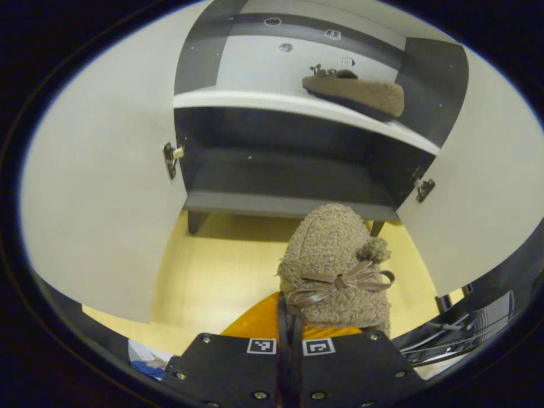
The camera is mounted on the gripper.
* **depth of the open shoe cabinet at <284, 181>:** 425 mm.
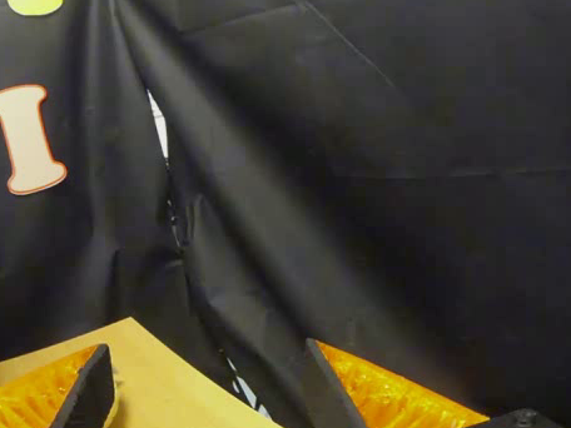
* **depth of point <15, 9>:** 745 mm.
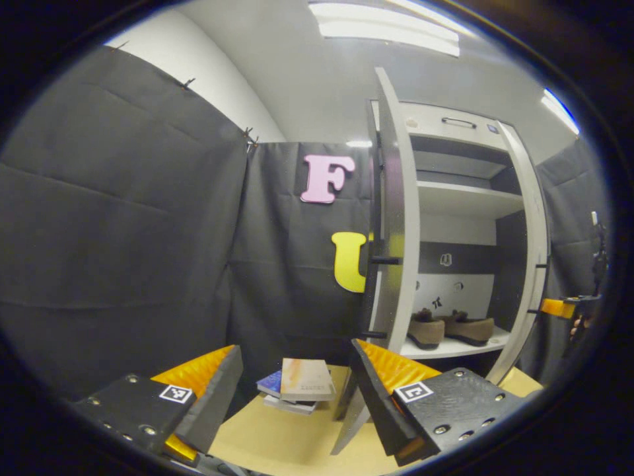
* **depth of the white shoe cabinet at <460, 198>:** 498 mm.
